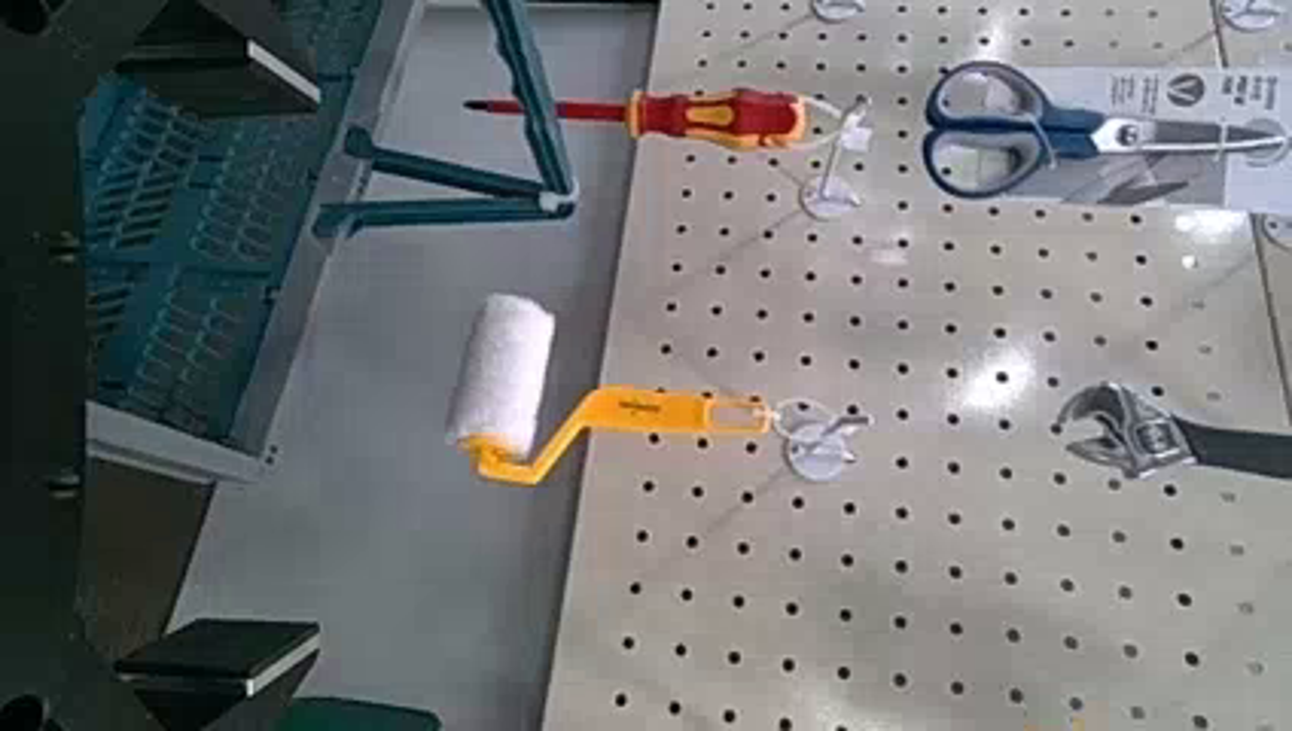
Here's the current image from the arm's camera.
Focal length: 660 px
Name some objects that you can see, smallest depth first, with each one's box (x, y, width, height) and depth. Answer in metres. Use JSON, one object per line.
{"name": "yellow paint roller", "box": [448, 295, 323, 189], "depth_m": 0.313}
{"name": "teal plastic crate", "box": [82, 0, 299, 442], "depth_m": 0.319}
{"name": "blue scissors", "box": [923, 61, 366, 137], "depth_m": 0.344}
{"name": "white pegboard", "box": [545, 0, 747, 731], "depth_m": 0.358}
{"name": "red screwdriver", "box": [463, 88, 345, 61], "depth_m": 0.364}
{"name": "white suction hook", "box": [774, 399, 97, 82], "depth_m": 0.383}
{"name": "white suction hook", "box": [798, 97, 73, 122], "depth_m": 0.440}

